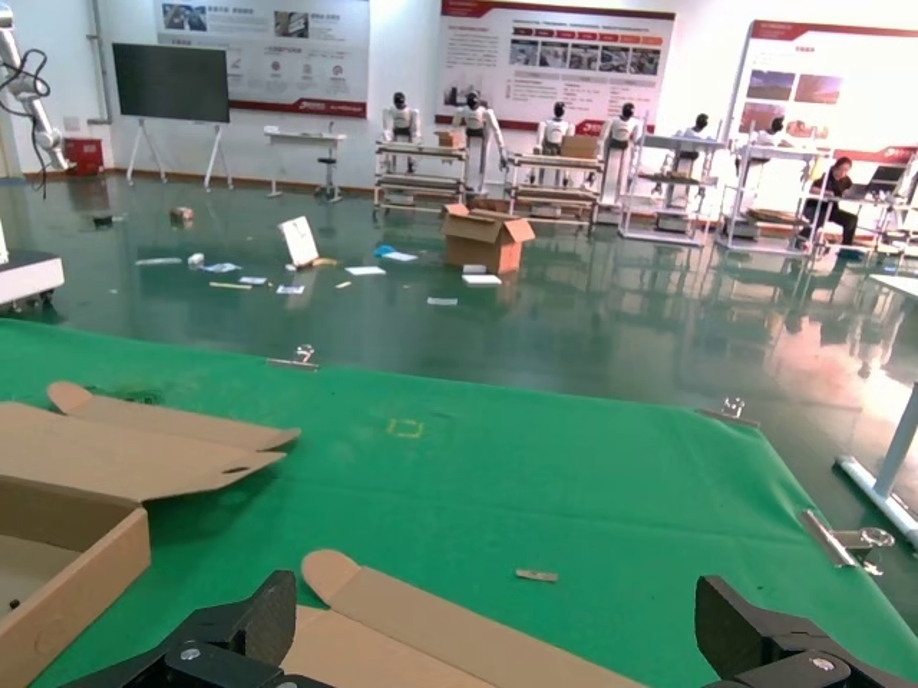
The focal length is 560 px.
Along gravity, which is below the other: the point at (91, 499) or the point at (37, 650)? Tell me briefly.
It's the point at (37, 650).
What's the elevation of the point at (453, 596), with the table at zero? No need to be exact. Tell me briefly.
It's 0 cm up.
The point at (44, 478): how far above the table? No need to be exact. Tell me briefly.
It's 5 cm up.
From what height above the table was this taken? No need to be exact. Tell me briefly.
It's 32 cm up.
